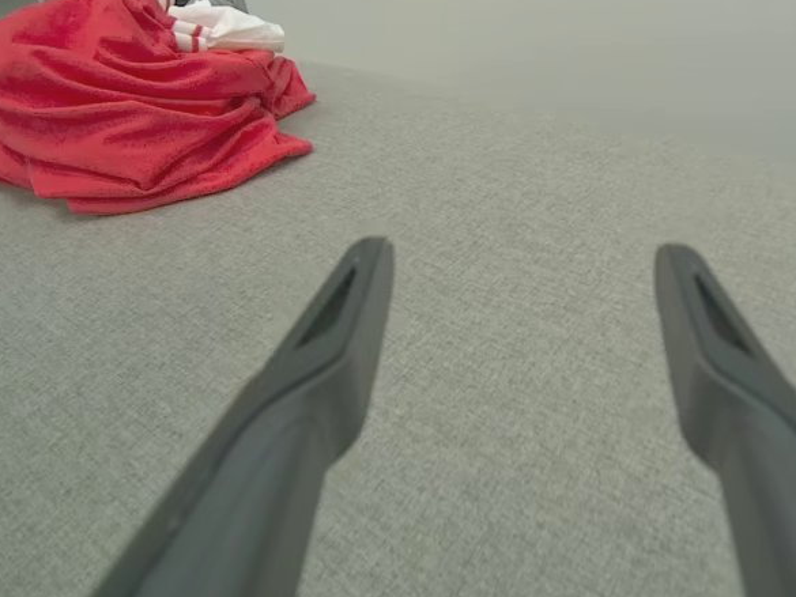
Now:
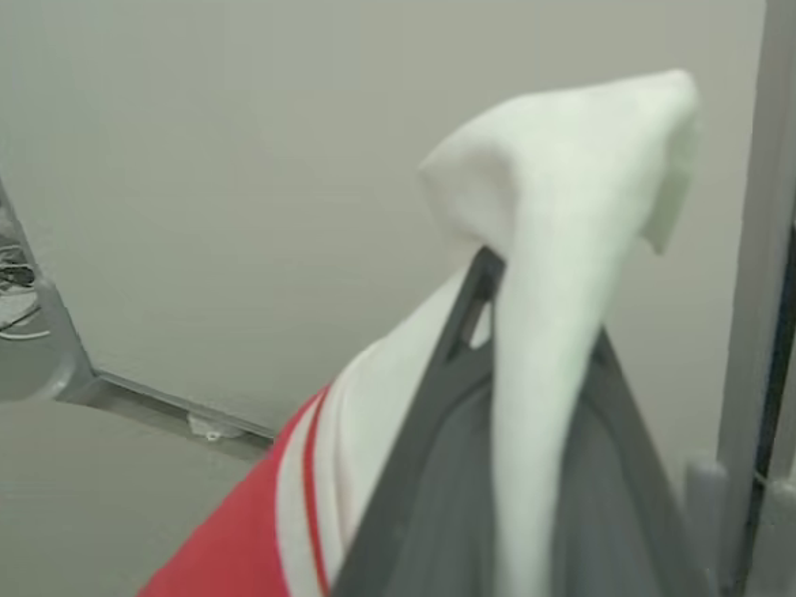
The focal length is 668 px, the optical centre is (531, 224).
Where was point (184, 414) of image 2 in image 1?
hidden
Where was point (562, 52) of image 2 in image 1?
out of view
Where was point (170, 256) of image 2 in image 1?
out of view
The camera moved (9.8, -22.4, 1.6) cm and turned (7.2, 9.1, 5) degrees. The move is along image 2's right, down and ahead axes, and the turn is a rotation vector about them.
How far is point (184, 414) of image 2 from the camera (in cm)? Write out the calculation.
In image 1: hidden, so can't triangulate
Depth: about 99.4 cm
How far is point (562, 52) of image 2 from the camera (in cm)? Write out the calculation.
In image 1: out of view, so can't triangulate
Depth: about 51.1 cm
